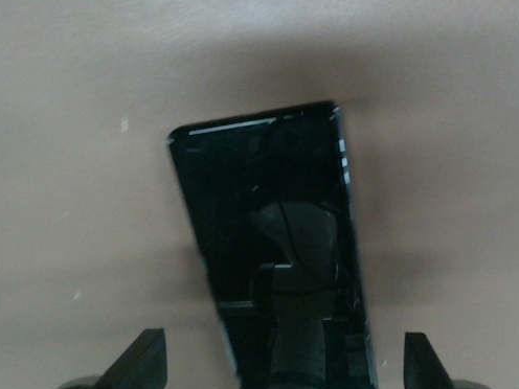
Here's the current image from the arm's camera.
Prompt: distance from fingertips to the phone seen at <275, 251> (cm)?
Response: 3.9 cm.

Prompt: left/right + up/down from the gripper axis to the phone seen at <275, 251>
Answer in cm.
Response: 0.7 cm to the left and 3.2 cm up.

